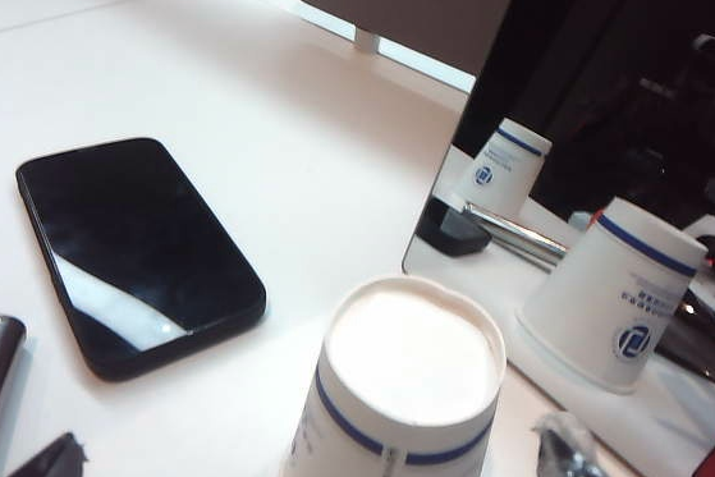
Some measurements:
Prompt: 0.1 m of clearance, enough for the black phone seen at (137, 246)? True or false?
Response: true

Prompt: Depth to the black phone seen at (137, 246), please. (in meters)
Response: Around 0.286 m.

